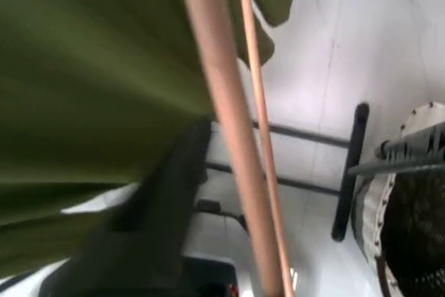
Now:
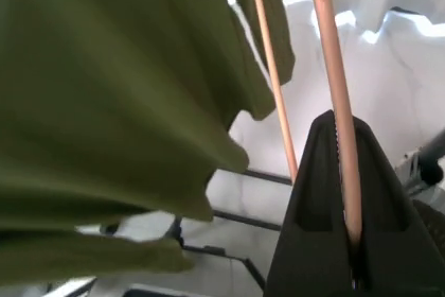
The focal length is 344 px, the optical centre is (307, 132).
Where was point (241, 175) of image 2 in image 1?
hidden
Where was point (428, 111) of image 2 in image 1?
[435, 54]
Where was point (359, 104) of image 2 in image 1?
[360, 46]
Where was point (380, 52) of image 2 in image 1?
out of view
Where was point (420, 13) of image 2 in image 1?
out of view
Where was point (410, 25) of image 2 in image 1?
out of view
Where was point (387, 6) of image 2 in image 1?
out of view
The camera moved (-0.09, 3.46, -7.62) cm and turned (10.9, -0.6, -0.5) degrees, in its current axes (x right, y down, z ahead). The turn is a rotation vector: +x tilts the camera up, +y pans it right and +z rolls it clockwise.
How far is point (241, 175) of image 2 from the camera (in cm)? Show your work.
Match in image 1: hidden, so can't triangulate
Depth: about 107.7 cm
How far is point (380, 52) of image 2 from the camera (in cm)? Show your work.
Match in image 1: out of view, so can't triangulate
Depth: about 121.2 cm
